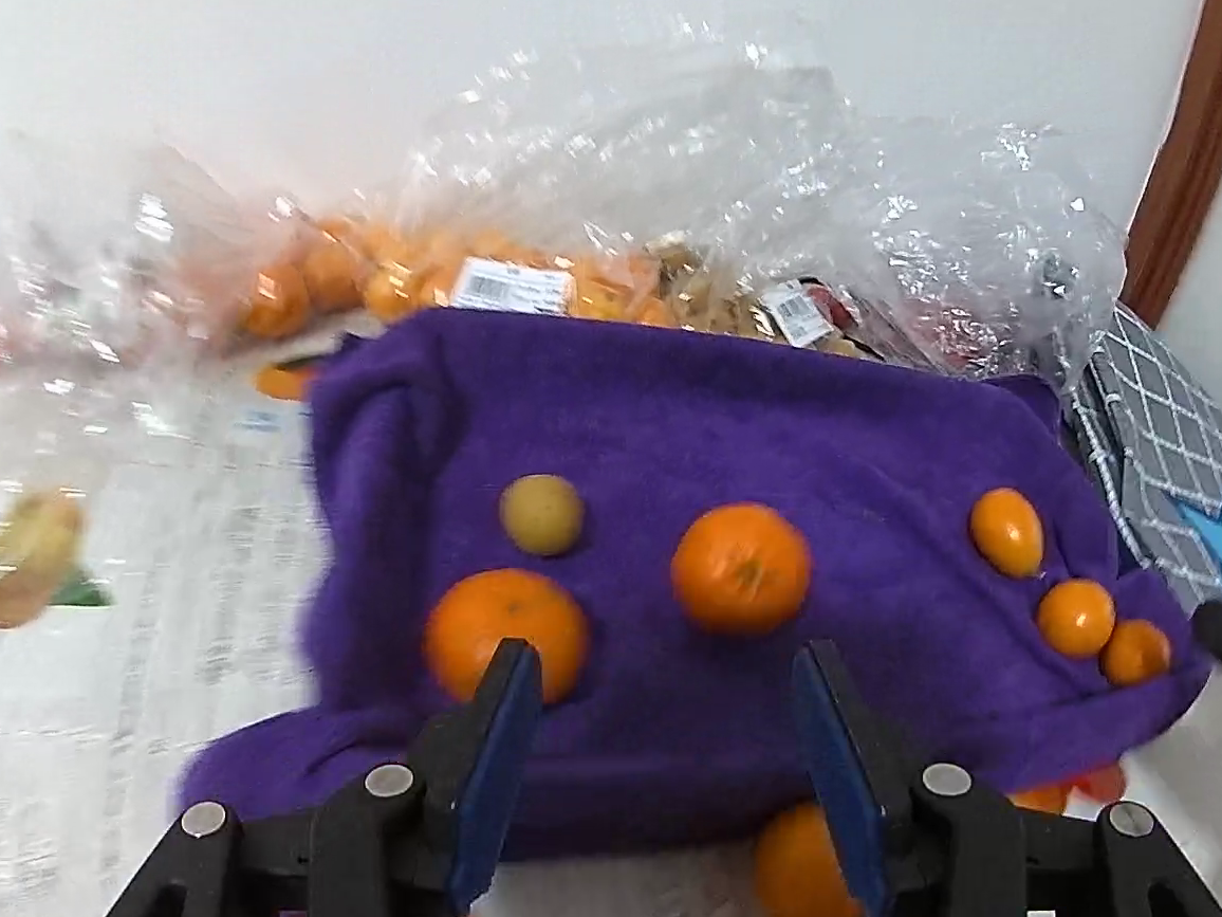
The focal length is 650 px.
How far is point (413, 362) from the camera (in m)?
0.223
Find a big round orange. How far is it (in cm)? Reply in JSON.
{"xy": [739, 565], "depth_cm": 20.0}
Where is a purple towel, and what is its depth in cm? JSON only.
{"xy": [674, 736], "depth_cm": 18.0}
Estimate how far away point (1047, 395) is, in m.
0.344
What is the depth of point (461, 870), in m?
0.065
